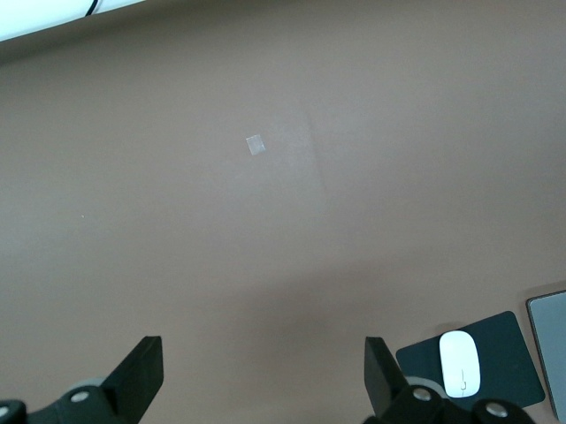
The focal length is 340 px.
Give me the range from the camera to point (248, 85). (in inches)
It's 22.4 in away.
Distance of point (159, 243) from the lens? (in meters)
It's roughly 0.589 m from the lens.
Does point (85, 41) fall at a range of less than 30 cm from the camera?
nope
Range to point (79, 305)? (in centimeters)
Its depth is about 60.2 cm.
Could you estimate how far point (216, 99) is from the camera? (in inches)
Somewhere near 22.5 in.
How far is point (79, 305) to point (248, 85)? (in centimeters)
Close to 48.5 cm.
